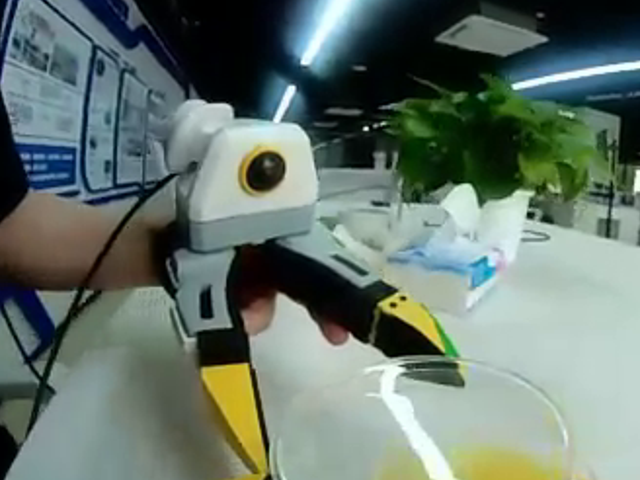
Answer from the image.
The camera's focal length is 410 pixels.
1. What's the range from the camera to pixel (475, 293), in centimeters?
I'd say 41.4 cm.
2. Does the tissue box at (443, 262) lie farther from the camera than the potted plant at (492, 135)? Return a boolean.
False
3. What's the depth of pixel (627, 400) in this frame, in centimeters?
Roughly 20.9 cm from the viewpoint.
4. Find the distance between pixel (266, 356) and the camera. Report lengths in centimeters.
I'd estimate 32.2 cm.
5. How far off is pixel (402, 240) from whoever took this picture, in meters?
About 0.791 m from the camera.
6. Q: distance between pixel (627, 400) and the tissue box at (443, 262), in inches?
Straight line: 9.2 in.
